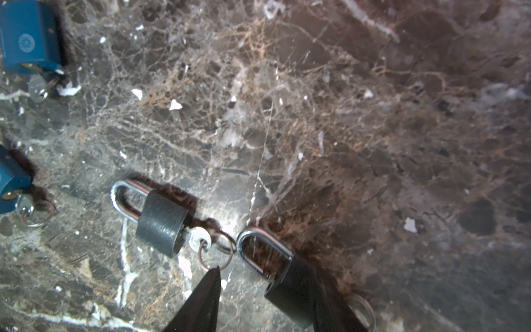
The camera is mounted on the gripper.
Q1. If you slide a sheet of paper down over the printed photo from its top edge, which of the dark padlock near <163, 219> or the lock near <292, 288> gets hidden first?
A1. The dark padlock.

Q2. Which direction, as seen by the camera, would carry the dark padlock away from the shackle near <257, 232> rather than toward it: left or right?
A2. Left.

Q3. Hooking the dark padlock and towing it leftward across the picture would take it which way, toward the centre or away from the centre?
A3. Away from the centre.

Q4. Which would be the incorrect pick if the instruction was 'take the one on the left in this view', the small silver key near <200, 234> or the lock?
A4. The lock.

Q5. Suppose the image were accidentally flipped horizontally. Would the lock then show up to the left or right of the small silver key near <200, 234>?
A5. Left.

